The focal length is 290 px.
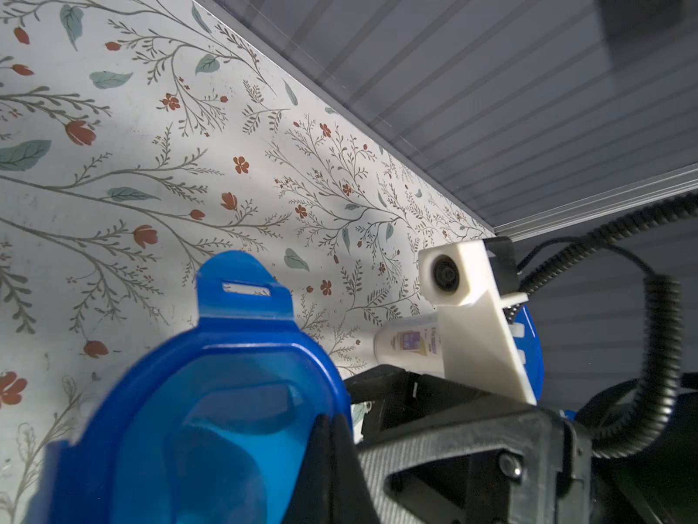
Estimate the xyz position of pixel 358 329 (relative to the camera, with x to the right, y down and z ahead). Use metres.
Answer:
(0.010, 0.072, 0.333)

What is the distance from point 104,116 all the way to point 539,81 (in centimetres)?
51.2

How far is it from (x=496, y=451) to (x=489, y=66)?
44.5 centimetres

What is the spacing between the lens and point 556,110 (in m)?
0.478

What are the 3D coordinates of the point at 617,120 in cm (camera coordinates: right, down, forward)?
(42.2, -21.1, 50.1)

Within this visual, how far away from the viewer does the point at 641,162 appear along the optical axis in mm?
600

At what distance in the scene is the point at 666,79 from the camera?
1.436 feet

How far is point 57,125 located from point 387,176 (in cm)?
37.8

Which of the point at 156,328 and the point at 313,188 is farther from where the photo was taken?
the point at 313,188

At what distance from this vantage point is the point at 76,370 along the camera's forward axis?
0.510 feet

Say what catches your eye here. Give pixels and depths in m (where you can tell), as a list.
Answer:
- blue clip lid (226, 409)
- white bottle (407, 339): 0.314 m

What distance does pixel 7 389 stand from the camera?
135 millimetres

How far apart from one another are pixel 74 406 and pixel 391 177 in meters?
0.432

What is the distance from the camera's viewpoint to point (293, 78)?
13.86 inches

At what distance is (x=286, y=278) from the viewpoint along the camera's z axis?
276 millimetres

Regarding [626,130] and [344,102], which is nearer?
[344,102]

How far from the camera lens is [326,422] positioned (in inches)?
3.48
